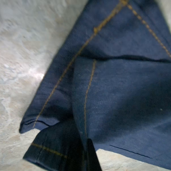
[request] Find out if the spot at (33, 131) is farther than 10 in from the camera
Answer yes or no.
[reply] No.
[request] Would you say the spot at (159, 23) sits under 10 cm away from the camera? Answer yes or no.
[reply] Yes.
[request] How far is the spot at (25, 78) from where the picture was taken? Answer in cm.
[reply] 8.6 cm.
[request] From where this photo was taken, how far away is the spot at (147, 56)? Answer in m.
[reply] 0.078 m.
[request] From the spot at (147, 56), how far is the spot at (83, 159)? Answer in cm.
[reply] 9.0 cm.
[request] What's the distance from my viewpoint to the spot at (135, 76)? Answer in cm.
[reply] 8.4 cm.
